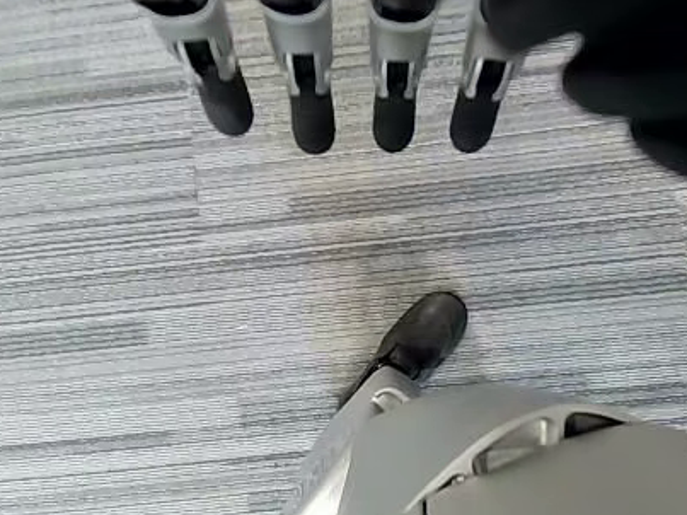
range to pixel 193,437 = 60.9cm
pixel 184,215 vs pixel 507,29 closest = Pixel 507,29
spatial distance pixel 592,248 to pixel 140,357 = 52.4cm
